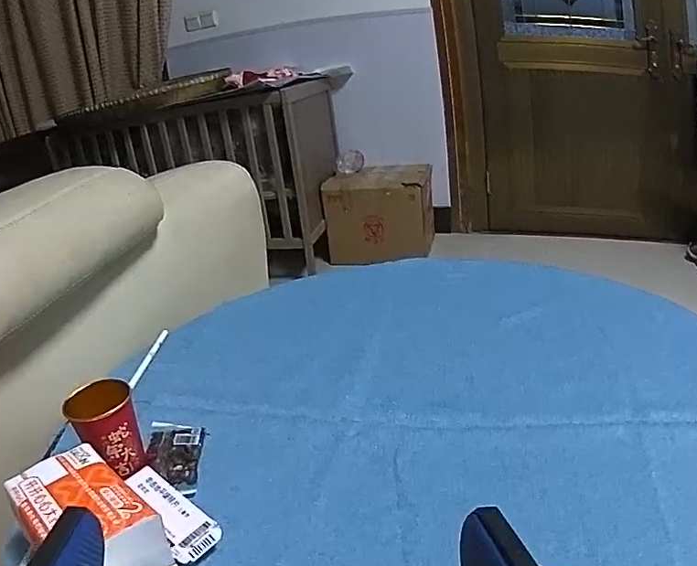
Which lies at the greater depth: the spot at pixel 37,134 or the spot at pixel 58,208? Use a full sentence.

Depth comparison of the spot at pixel 37,134 and the spot at pixel 58,208: the farther is the spot at pixel 37,134.

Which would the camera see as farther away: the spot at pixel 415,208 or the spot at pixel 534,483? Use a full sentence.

Given the spot at pixel 415,208 and the spot at pixel 534,483, the farther one from the lens is the spot at pixel 415,208.

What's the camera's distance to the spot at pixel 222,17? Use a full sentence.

The distance between the lens and the spot at pixel 222,17 is 2.61 metres.

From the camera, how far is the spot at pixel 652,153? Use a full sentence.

In this image, the depth of the spot at pixel 652,153 is roughly 2.47 metres.

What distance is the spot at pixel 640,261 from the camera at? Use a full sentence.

The photo places the spot at pixel 640,261 at a depth of 2.39 metres.

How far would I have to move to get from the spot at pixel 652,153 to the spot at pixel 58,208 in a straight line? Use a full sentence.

Taking depth into account, the spot at pixel 652,153 and the spot at pixel 58,208 are 2.71 metres apart.

